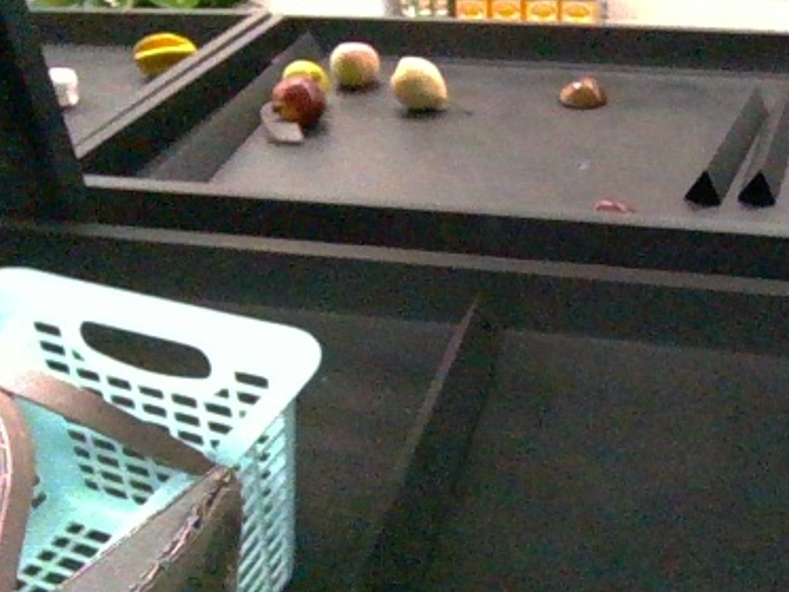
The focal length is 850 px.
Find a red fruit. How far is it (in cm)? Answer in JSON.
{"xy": [297, 98], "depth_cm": 126.6}
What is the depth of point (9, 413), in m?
0.329
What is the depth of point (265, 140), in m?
1.252
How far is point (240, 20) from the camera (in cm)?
156.2
